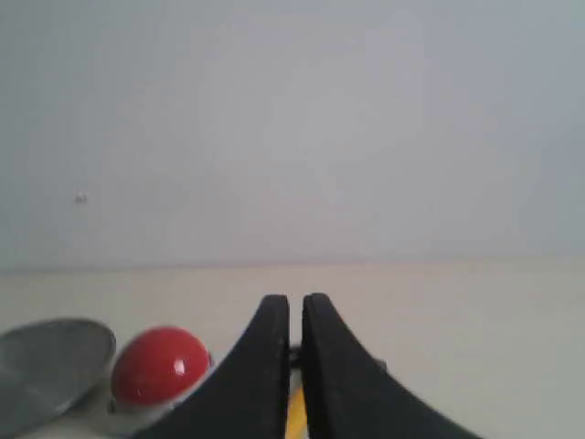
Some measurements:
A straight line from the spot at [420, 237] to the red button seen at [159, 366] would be four hundred forty-two millimetres long.
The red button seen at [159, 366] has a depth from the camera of four hundred six millimetres.
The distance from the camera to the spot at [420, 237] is six hundred ninety-eight millimetres.
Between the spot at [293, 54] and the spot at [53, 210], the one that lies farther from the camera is the spot at [53, 210].
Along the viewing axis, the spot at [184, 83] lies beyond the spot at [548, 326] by one hundred twenty-five millimetres.
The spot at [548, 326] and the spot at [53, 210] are seven hundred forty-five millimetres apart.
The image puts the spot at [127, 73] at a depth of six hundred fifty-nine millimetres.
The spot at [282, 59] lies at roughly six hundred twenty-eight millimetres from the camera.
